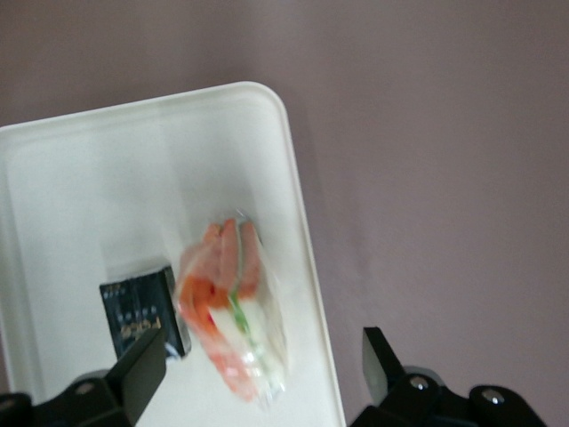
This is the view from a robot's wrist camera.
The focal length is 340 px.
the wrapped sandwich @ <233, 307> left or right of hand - left
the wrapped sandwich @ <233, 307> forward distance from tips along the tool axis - 4 cm
